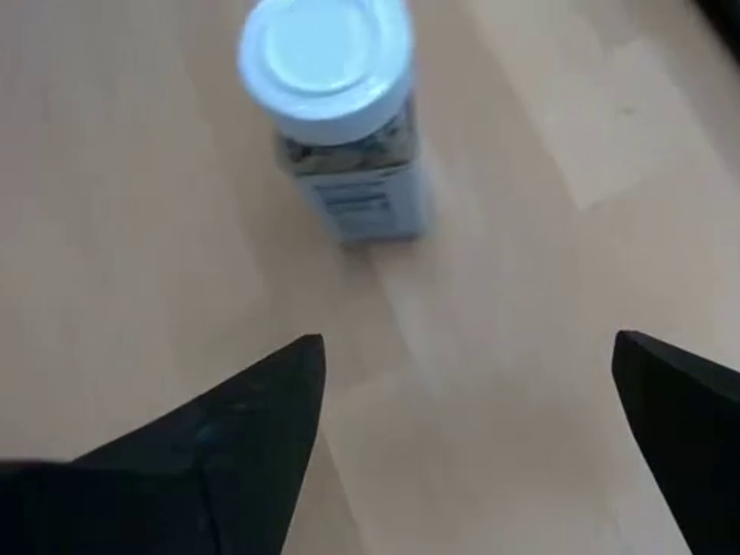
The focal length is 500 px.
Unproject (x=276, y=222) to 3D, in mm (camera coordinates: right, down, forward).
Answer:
(-43, -26, 242)

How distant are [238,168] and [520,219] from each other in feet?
0.451

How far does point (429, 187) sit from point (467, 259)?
3.9 cm

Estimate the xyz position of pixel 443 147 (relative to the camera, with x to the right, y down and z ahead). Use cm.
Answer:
(3.5, -6.2, 23.8)

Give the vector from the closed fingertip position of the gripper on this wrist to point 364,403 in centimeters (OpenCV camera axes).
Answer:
(-2.3, 3.5, 10.8)

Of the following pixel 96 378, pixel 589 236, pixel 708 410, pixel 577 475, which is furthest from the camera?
pixel 96 378

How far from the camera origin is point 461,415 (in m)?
0.208

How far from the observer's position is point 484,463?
20.2 centimetres

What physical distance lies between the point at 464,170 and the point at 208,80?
141 mm

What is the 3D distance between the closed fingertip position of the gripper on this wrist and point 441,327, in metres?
0.111

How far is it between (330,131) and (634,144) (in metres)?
0.162

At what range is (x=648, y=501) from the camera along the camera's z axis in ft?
0.619

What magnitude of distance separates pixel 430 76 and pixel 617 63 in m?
0.092

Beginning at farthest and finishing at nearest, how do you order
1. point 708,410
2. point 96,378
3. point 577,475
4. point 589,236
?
point 96,378, point 589,236, point 577,475, point 708,410

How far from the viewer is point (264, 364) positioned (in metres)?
0.091

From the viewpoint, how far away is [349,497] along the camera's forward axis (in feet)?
0.682

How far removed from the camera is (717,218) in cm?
21.0

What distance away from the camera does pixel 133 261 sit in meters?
0.248

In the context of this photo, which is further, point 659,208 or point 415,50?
point 415,50

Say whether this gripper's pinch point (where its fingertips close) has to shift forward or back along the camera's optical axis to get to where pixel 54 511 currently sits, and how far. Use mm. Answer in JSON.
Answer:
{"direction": "back", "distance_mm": 69}

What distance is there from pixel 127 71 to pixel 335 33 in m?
0.191

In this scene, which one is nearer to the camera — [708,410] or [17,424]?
[708,410]

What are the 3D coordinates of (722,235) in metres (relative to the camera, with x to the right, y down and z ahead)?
(0.156, -0.019, 0.208)

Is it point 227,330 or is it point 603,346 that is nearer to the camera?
point 603,346

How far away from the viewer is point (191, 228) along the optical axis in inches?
9.75

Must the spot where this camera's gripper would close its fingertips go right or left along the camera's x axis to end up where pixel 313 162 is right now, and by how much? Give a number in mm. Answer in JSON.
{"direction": "left", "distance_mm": 37}

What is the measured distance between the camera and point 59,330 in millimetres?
246
